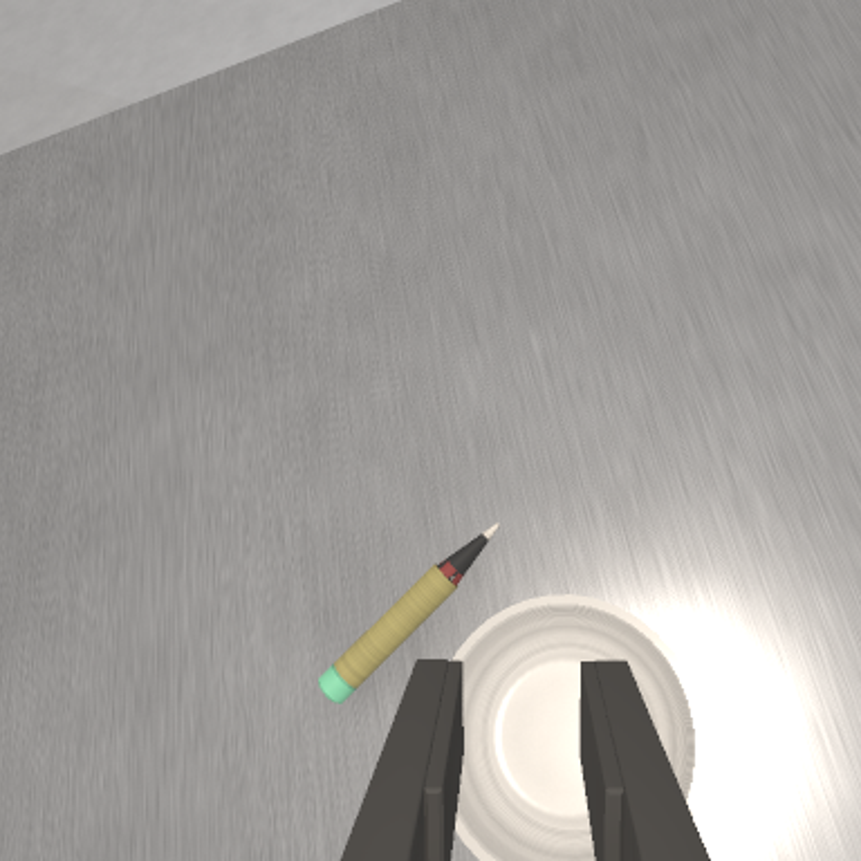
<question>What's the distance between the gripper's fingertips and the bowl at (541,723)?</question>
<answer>0.134 m.</answer>
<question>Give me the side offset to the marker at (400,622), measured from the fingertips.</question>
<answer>Left 0.042 m.</answer>
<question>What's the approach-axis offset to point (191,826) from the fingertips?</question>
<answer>0.126 m.</answer>
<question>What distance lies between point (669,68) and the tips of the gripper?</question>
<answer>0.317 m.</answer>
